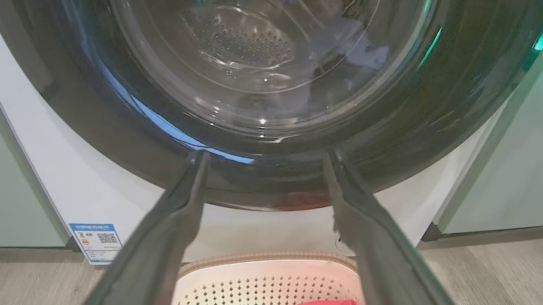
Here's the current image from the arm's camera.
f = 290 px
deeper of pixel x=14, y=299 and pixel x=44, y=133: Pixel x=14, y=299
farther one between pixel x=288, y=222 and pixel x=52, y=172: Pixel x=288, y=222
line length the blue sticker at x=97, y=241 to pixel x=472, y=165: 62 centimeters
